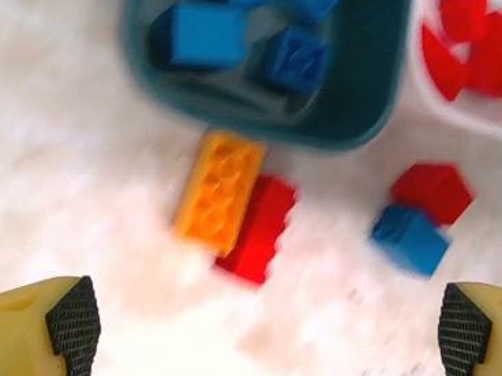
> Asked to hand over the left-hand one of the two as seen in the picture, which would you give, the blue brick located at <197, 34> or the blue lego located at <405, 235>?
The blue brick.
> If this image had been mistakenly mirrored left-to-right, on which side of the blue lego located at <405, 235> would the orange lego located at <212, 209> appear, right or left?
Right.
